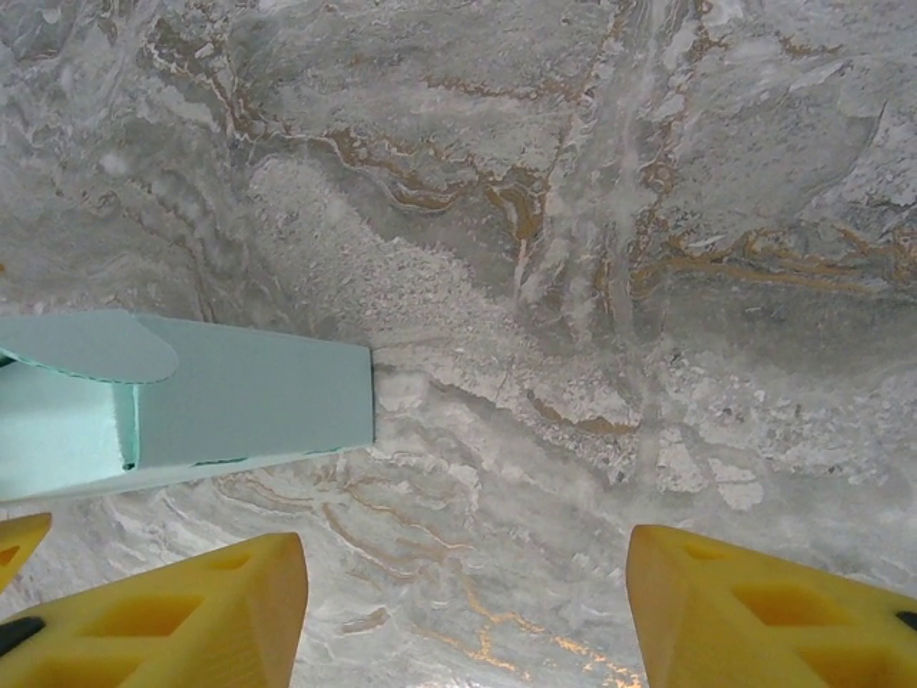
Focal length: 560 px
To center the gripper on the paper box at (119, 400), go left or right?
Left
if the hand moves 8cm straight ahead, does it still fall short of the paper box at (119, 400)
No
